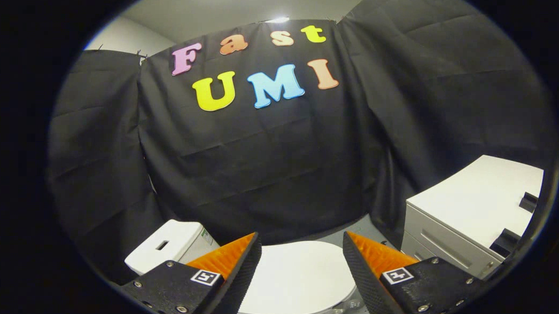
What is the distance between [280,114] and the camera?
1.198 metres

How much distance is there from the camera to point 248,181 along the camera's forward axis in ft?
3.838

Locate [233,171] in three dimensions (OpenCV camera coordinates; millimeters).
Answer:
(-314, 108, 1168)

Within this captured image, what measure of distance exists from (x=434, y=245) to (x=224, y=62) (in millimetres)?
1686

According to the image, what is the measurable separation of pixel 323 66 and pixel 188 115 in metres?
1.112

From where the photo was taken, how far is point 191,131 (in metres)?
1.139

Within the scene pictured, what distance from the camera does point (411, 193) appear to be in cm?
79.8

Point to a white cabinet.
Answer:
(472,213)

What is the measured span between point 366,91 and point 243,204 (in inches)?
49.21

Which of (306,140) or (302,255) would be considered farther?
(306,140)

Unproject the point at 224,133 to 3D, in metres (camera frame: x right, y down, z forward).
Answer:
(-0.384, -0.185, 1.173)

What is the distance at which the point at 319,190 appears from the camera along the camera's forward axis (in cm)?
118.7

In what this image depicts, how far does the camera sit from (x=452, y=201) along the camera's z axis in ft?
0.795

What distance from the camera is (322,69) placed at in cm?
120.2

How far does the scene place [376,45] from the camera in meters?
0.881

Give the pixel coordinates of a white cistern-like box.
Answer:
[167, 248]

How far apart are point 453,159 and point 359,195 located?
798 millimetres

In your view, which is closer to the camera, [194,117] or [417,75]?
[417,75]

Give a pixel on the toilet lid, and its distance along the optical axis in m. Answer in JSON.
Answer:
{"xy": [297, 278], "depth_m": 0.352}

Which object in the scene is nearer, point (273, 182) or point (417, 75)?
point (417, 75)
